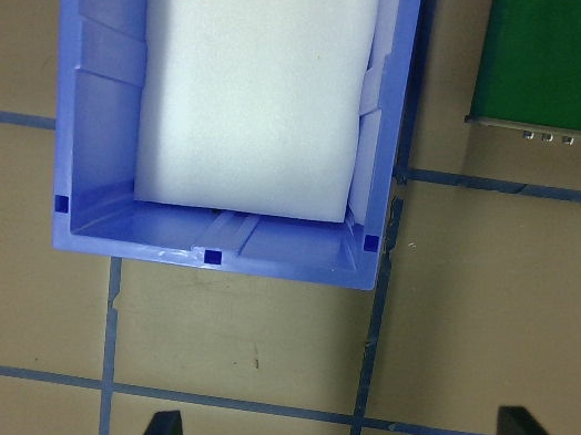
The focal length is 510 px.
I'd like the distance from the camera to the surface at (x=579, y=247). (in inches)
approximately 17.3 inches
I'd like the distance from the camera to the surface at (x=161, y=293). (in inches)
approximately 18.3 inches
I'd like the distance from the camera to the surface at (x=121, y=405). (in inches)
approximately 19.2 inches
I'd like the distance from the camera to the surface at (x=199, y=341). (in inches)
approximately 18.6 inches
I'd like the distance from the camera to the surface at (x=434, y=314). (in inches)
approximately 17.9 inches
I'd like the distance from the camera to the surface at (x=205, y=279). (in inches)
approximately 18.2 inches
